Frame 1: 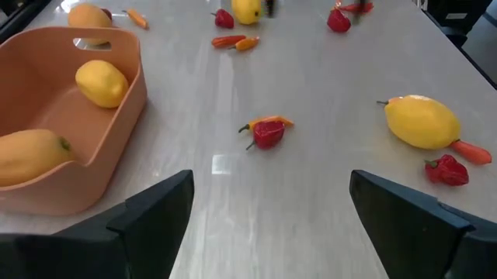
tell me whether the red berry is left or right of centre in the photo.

right

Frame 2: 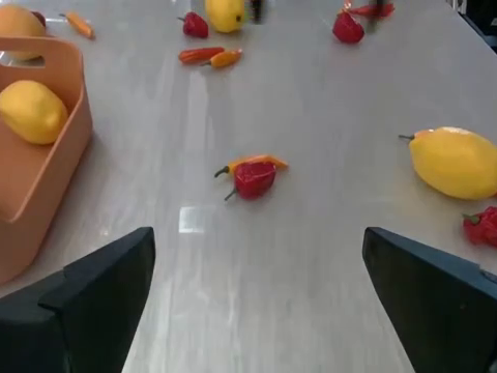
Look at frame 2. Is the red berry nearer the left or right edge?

right

